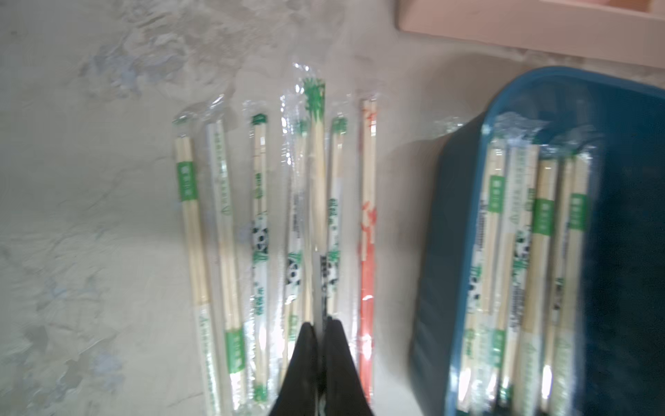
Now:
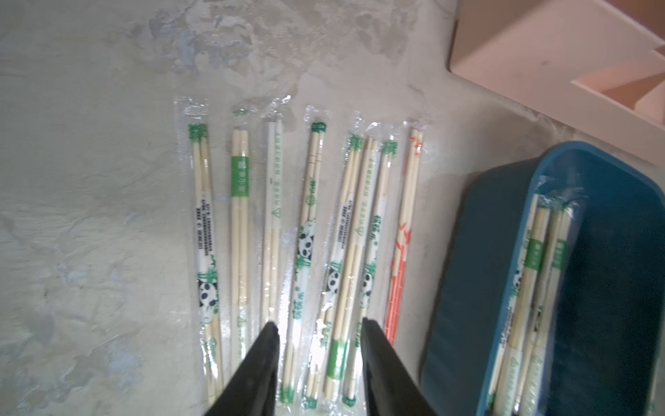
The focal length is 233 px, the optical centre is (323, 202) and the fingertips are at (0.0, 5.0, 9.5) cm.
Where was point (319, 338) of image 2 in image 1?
[286, 333]
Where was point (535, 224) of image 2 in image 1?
[539, 180]
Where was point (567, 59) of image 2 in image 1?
out of view
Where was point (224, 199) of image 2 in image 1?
[177, 205]
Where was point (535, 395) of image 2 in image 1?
[566, 387]
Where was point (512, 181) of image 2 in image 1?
[470, 135]
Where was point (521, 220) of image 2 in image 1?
[475, 181]
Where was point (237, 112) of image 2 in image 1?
[177, 121]
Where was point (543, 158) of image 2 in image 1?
[497, 99]
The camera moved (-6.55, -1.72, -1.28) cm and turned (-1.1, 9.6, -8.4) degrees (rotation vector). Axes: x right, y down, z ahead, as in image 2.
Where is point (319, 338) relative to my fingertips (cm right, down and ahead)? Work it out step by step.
Same point in image 1: (286, 333)
Lens distortion: small
Corrected for the turn = (286, 333) rotated by (1.1, -9.6, 8.4) degrees = (226, 323)
Parallax in x = 226 - 319 = -93 px
Pixels from centre = 226 - 323 = -97 px
Depth = (focal length * move right - pixels from centre * move ahead) / parallax = (233 * (-6.55) - (-97) * (-1.28)) / (-93) = (-1526.15 - 124.16) / (-93) = -1650.31 / (-93) = 17.7 cm
Right of the camera ~ -0.3 cm
Down from the camera ~ 9.7 cm
From the fingertips = (right, down, depth) - fingertips = (-0.3, 9.7, 17.7) - (0.0, 5.0, 9.5) = (-0.3, 4.7, 8.2) cm
Between the fingers? no
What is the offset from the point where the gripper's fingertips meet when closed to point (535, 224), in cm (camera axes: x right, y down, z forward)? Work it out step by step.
Same point in image 1: (539, 180)
Lens distortion: small
Corrected for the turn = (539, 180) rotated by (1.1, -9.6, 8.4) degrees = (477, 204)
Parallax in x = 477 - 535 = -58 px
Pixels from centre = 477 - 323 = 154 px
Depth = (focal length * move right - pixels from centre * move ahead) / parallax = (233 * (-6.55) - 154 * (-1.28)) / (-58) = (-1526.15 - (-197.12)) / (-58) = -1329.03 / (-58) = 22.9 cm
Right of the camera ~ 21.0 cm
Down from the camera ~ 2.0 cm
From the fingertips = (right, down, depth) - fingertips = (21.0, 2.0, 22.9) - (0.0, 5.0, 9.5) = (21.0, -3.0, 13.4) cm
Between the fingers? no
